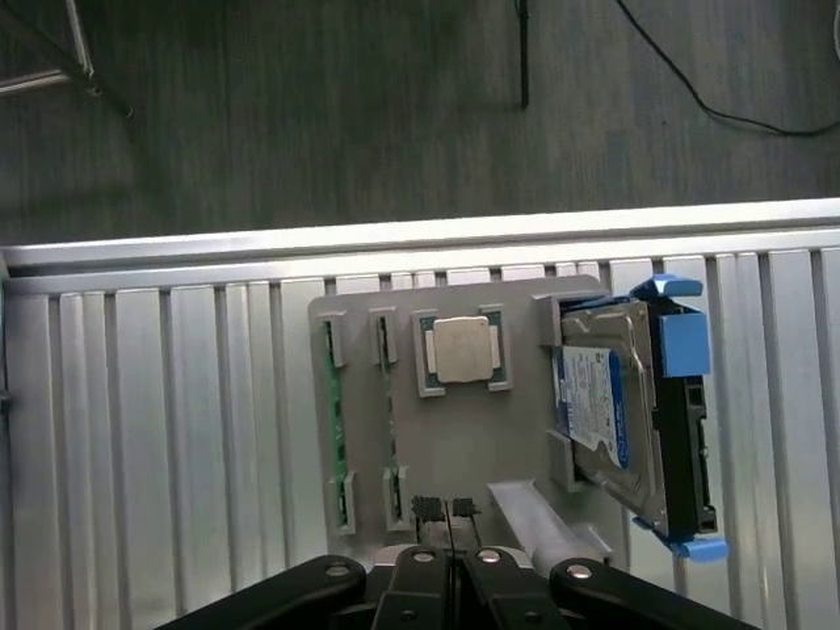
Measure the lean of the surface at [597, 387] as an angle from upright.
around 1°
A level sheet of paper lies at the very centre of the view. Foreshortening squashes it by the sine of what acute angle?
around 87°
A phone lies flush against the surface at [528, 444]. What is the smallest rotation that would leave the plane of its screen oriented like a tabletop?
around 1°
